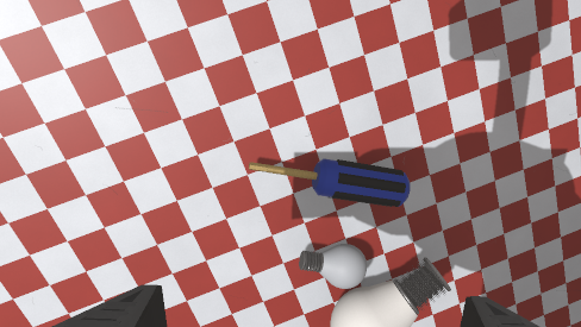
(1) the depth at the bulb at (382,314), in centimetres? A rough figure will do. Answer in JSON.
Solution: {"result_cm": 25}
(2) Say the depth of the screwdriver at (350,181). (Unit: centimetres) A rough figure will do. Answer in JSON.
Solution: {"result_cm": 24}
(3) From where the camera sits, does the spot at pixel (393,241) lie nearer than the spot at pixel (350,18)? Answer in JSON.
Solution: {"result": false}
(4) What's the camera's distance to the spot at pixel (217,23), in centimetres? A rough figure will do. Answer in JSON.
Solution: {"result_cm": 22}
